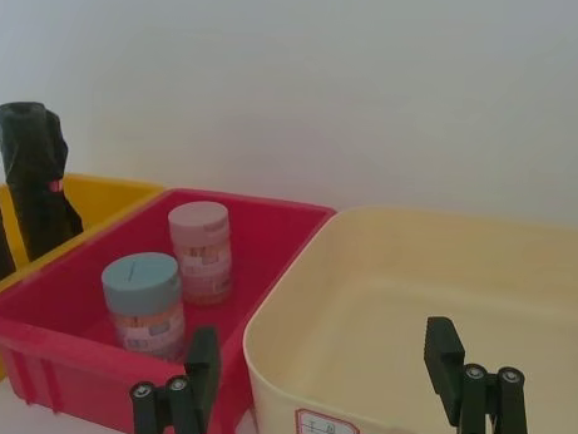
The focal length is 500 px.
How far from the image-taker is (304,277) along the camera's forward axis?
1.192ft

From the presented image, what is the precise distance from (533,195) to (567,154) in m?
0.046

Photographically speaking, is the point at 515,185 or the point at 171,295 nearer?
the point at 171,295

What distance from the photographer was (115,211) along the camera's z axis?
529 mm

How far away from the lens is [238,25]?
1.607 feet

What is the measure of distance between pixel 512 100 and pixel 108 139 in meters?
0.446

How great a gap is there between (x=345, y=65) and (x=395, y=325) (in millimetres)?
245

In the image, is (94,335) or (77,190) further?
(77,190)

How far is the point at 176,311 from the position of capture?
13.18 inches

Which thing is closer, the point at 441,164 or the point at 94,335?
the point at 94,335

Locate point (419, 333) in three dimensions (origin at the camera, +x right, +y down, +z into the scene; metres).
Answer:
(0.106, 0.094, 0.394)

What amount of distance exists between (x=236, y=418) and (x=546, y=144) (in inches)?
13.85

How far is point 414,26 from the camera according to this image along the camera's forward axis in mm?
436

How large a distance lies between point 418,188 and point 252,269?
0.184m

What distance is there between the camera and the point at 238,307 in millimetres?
427

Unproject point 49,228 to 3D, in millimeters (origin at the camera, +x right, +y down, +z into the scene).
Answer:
(-224, 11, 466)

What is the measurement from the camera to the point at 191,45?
515 mm

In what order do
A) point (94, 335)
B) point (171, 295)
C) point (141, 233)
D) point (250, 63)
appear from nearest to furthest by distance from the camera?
1. point (171, 295)
2. point (94, 335)
3. point (141, 233)
4. point (250, 63)

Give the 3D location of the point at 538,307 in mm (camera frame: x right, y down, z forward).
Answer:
(214, 78, 413)

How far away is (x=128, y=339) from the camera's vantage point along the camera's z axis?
32.9 cm

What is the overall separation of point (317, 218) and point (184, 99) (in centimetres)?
21.1

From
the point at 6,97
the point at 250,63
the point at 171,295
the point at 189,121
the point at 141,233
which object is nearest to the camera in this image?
the point at 171,295

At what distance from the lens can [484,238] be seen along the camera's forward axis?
16.42 inches
